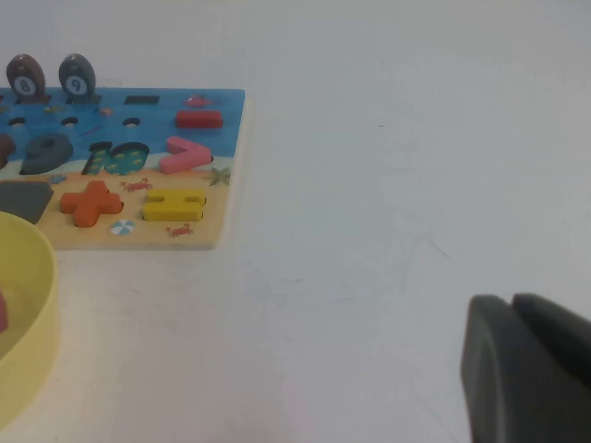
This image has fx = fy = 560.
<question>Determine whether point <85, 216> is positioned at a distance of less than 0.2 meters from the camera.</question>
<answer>no</answer>
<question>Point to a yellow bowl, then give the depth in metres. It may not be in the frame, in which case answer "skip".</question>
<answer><26, 307>, 0.277 meters</answer>
